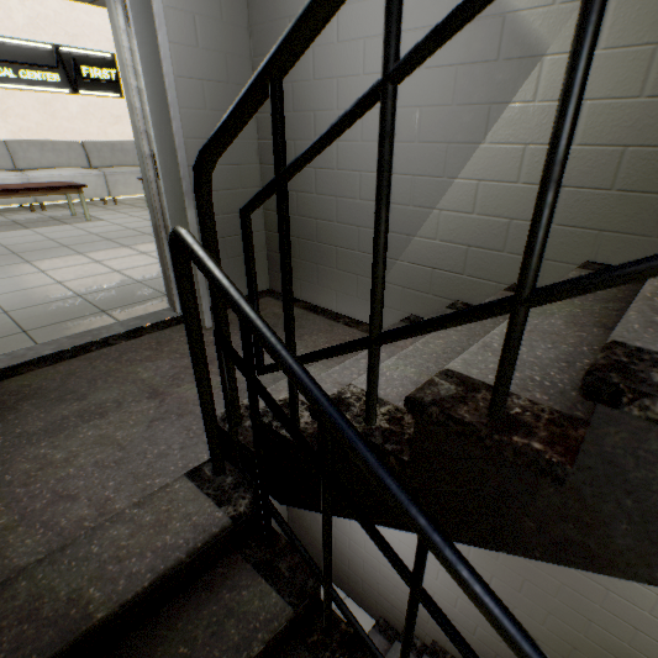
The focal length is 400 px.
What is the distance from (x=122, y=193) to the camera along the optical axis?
819 centimetres

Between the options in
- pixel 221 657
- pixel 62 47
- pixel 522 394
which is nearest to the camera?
pixel 522 394

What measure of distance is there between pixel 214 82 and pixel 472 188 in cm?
187

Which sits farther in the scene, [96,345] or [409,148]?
[96,345]

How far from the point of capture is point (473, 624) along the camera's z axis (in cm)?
309

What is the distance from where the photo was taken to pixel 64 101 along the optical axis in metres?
7.92

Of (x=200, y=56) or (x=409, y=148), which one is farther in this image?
(x=200, y=56)

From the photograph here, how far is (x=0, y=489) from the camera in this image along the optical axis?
151 centimetres

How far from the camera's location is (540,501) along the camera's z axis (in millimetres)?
683

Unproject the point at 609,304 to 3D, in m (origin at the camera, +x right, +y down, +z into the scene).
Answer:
(0.95, -0.08, 1.31)

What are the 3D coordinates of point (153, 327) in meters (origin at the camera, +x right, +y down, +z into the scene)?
(-1.22, 0.00, 2.83)

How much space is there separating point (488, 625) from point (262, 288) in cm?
335

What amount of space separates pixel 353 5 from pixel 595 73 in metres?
1.35

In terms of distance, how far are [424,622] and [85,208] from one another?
23.6 feet

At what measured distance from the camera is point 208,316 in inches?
109

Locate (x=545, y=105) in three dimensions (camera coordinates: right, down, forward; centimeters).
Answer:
(96, -98, 177)

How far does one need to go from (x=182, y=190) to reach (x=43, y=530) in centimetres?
185

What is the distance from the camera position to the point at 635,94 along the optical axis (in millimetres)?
1549

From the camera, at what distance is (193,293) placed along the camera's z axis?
124cm

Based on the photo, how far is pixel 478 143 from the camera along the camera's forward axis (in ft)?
6.58

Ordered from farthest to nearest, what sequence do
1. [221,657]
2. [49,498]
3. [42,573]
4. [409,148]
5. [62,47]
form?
[62,47], [409,148], [49,498], [42,573], [221,657]

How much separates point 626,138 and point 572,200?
284mm

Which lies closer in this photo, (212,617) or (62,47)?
(212,617)
